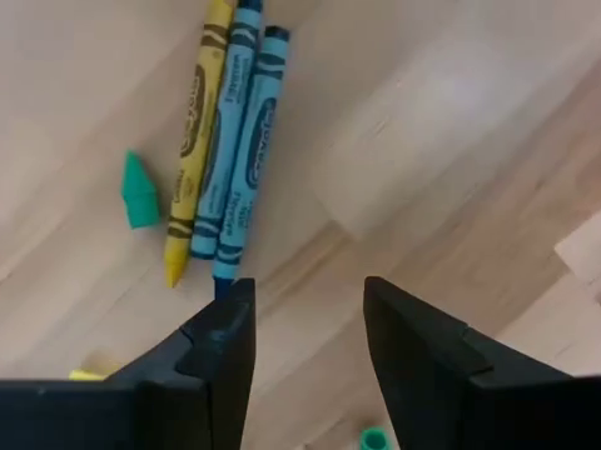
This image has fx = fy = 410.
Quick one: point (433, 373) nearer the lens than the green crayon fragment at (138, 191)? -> Yes
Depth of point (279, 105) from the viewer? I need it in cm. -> 13.4 cm or so.
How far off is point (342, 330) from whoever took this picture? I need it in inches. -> I'd say 5.7 in.
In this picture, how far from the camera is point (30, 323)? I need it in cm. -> About 14.2 cm.
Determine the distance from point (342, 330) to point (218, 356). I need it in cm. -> Straight line: 8.8 cm.
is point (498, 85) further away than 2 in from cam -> Yes
